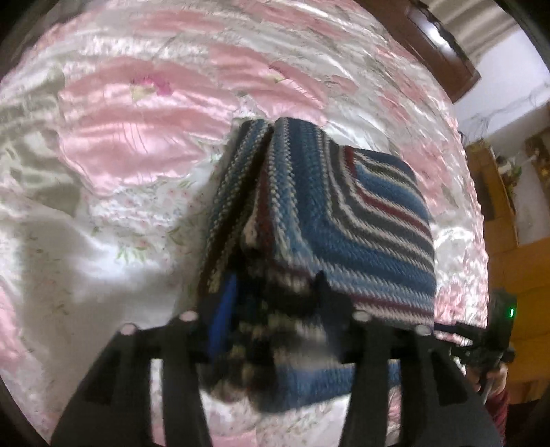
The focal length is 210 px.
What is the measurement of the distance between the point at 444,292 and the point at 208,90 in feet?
1.963

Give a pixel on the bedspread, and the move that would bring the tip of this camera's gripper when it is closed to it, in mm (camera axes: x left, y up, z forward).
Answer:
(120, 137), offset (140, 115, 9)

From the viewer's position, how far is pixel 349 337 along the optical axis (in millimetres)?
73

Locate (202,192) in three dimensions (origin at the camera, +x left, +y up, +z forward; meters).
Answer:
(0.063, 0.029, 0.173)

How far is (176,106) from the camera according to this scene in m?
0.174

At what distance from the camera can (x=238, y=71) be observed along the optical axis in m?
0.234

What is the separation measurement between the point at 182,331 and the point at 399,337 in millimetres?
86

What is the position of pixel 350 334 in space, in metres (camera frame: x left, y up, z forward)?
(-0.030, -0.043, 0.074)

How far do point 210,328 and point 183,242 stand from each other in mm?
95

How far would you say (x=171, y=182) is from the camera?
15.9cm

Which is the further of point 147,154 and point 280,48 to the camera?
point 280,48

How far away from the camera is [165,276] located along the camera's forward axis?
13.7 centimetres

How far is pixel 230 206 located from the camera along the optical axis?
16.6 cm

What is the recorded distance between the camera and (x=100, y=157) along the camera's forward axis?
0.416ft

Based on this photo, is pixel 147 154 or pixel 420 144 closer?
pixel 147 154

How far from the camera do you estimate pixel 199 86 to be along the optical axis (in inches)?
7.68

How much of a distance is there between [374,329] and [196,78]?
287 millimetres

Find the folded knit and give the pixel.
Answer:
[329,220]

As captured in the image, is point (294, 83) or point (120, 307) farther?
point (294, 83)
